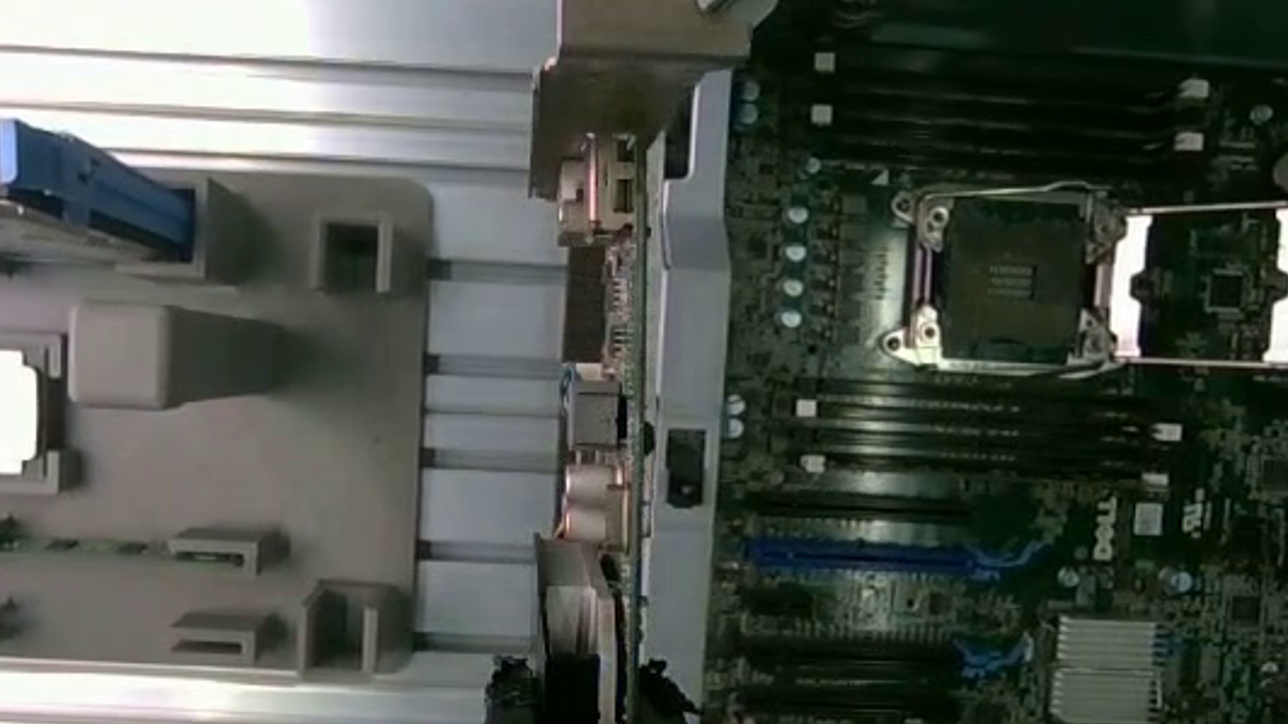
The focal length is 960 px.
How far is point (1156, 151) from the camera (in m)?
0.380
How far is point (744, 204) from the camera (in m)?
0.384
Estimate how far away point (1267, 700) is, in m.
0.400
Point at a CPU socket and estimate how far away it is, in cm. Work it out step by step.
Location: (1010, 262)
Edges: (909, 273), (1110, 283)
Size in the image = √((1110 - 909)² + (283 - 273)²) = 201 px
Actual size ≈ 8.1 cm
Depth = focal length · actual size / size in the image = 960 · 8.1 / 201 = 38.7 cm
